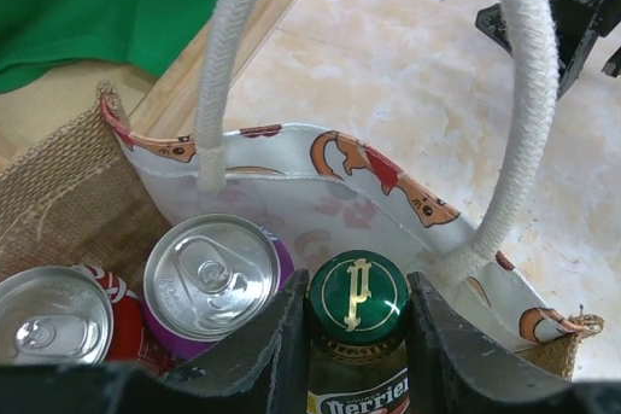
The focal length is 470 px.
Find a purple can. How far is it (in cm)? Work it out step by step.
Location: (216, 268)
Opposite edges: (153, 331), (258, 226)
Size in the image = √((258 − 153)² + (331 − 226)²) = 148 px
True size ≈ 5.9 cm
Depth = focal length × true size ÷ size in the image = 470 × 5.9 ÷ 148 = 18.7 cm
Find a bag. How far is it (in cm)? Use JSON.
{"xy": [93, 196], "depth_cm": 19.9}
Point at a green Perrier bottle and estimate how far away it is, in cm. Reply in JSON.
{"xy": [358, 292], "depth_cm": 12.2}
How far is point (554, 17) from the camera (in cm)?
26.1
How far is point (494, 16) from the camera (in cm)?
30.1
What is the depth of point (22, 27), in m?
0.326
